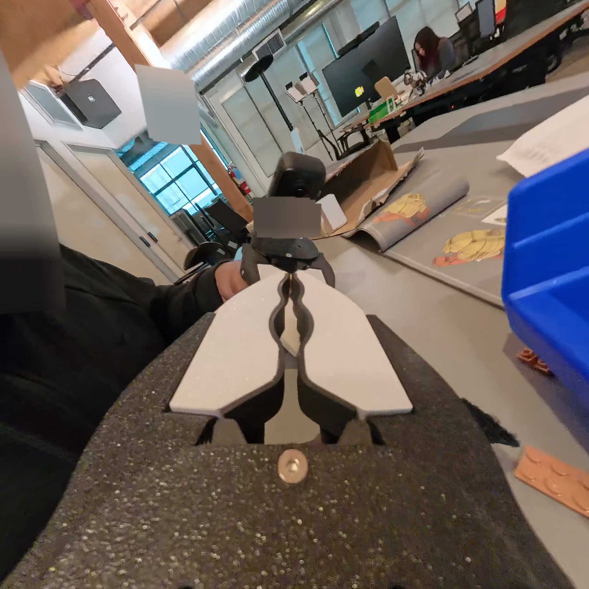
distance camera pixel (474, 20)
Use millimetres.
2850 millimetres
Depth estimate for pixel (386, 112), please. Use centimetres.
326.1 centimetres
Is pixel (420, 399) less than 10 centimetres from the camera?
Yes
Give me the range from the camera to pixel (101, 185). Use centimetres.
296.8 centimetres
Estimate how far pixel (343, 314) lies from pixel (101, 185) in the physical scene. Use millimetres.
3913 millimetres
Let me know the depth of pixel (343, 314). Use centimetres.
9.6 centimetres
